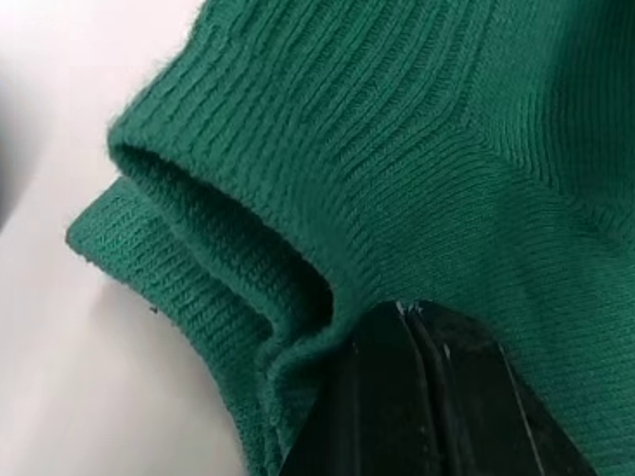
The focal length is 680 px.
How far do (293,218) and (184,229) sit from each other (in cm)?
1.2

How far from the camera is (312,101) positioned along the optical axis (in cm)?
9.2

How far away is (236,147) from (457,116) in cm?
4.8

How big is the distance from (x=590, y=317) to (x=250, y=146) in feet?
0.18

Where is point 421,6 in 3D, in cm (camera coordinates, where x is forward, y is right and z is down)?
(10.6, 1.6, -3.6)

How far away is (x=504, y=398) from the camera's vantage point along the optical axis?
0.221ft

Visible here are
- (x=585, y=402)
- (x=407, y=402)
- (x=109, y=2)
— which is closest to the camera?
(x=407, y=402)

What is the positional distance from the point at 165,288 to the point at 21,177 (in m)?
0.07

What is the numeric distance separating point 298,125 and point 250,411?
3.7cm

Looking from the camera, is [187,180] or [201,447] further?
[201,447]

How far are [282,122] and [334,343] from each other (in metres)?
0.03

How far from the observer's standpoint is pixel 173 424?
0.11m

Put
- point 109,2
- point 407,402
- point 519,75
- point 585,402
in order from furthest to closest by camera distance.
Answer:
1. point 109,2
2. point 519,75
3. point 585,402
4. point 407,402

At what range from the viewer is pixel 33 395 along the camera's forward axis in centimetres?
11.9

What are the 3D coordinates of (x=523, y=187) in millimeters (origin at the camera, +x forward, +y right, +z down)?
(109, 33, -8)

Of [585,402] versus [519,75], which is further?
[519,75]

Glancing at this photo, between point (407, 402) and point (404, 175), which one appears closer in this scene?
point (407, 402)

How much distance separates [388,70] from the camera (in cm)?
10.2

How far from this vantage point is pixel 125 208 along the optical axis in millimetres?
92

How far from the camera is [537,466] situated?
0.199 ft

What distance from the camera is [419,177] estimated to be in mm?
104

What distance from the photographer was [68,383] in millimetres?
119

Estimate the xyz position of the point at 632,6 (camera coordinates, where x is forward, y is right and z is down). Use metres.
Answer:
(0.124, 0.058, -0.043)
